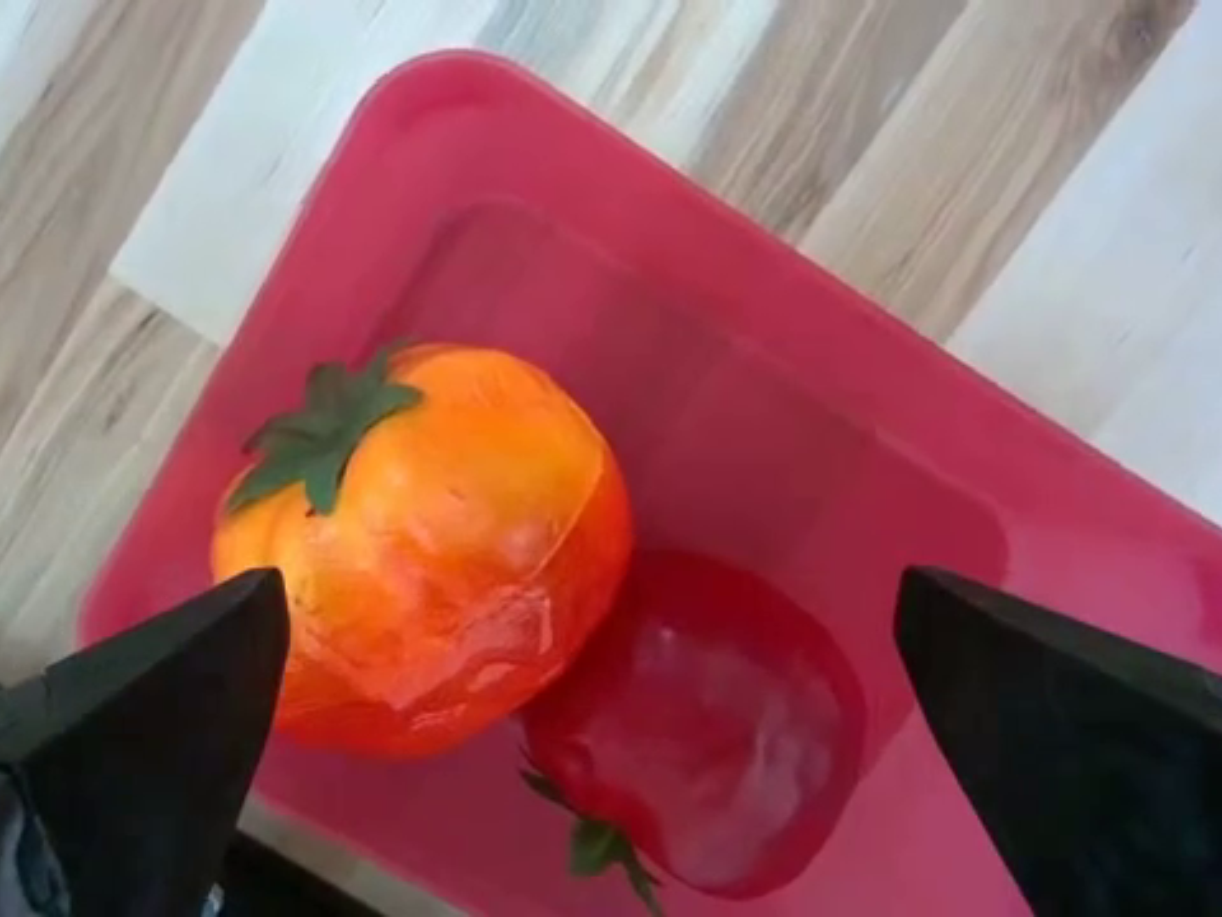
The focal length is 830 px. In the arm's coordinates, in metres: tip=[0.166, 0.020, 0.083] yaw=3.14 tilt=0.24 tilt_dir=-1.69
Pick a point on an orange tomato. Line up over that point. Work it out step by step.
Orange tomato: at (454, 564)
Spot straight below the gripper: (577, 572)
Error right in the picture ≈ -0.019 m
Error up in the picture ≈ 0.003 m
Picture right, in the arm's axes = (cos(yaw), sin(yaw)) = (cos(3.14), sin(3.14)) = (-1.000, 0.002)
Picture up, in the arm's axes = (-sin(yaw), cos(yaw)) = (-0.002, -1.000)
Move = error right × picture right + error up × picture up = -0.019 × (-1.000, 0.002) + 0.003 × (-0.002, -1.000) = (0.019, -0.003) m
Goal = tip + move = (0.166, 0.020) + (0.019, -0.003) = (0.185, 0.017) m
Distance to move = √(0.019² + (-0.003)²) = 0.019 m
Lined up before moving (within 0.02 m)? 0.019 < 0.02, so yes
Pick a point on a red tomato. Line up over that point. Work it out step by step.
Red tomato: at (698, 722)
Spot straight below the gripper: (577, 572)
Error right in the picture ≈ 0.024 m
Error up in the picture ≈ -0.033 m
Picture right, in the arm's axes = (cos(yaw), sin(yaw)) = (cos(3.14), sin(3.14)) = (-1.000, 0.002)
Picture up, in the arm's axes = (-sin(yaw), cos(yaw)) = (-0.002, -1.000)
Move = error right × picture right + error up × picture up = 0.024 × (-1.000, 0.002) + (-0.033) × (-0.002, -1.000) = (-0.024, 0.033) m
Goal = tip + move = (0.166, 0.020) + (-0.024, 0.033) = (0.142, 0.053) m
Distance to move = √((-0.024)² + 0.033²) = 0.041 m
Lined up before moving (within 0.02 m)? 0.041 ≥ 0.02, so no
